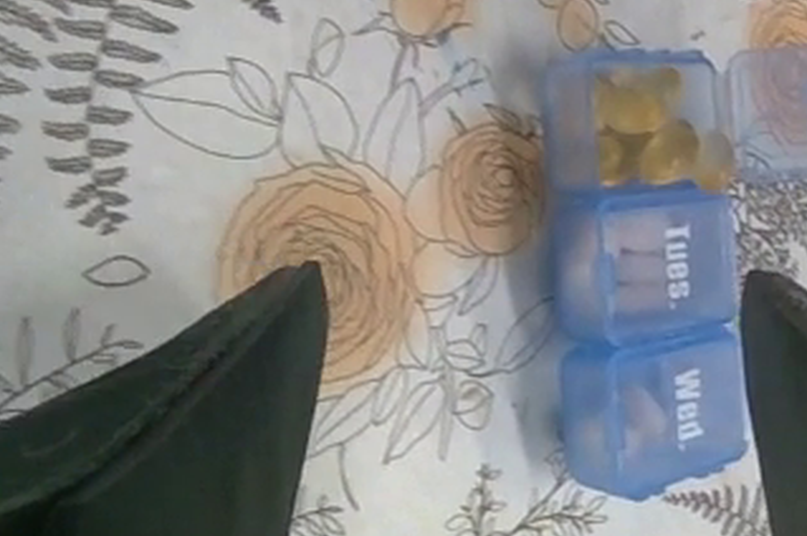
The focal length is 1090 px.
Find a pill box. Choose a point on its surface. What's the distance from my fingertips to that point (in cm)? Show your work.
Where the fingertips would meet: at (528, 293), depth ≈ 14.9 cm
Pill box: at (653, 398), depth ≈ 21.0 cm
Forward = object depth - fingertip depth = 21.0 - 14.9 = 6.1 cm
Right of the fingertips ≈ 2.3 cm
Down from the fingertips ≈ 2.8 cm
Total distance = √(forward² + right² + down²) = √(6.1² + 2.3² + 2.8²) = 7.1 cm
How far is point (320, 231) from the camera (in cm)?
18.9
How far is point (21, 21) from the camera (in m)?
0.159
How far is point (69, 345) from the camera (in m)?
0.161
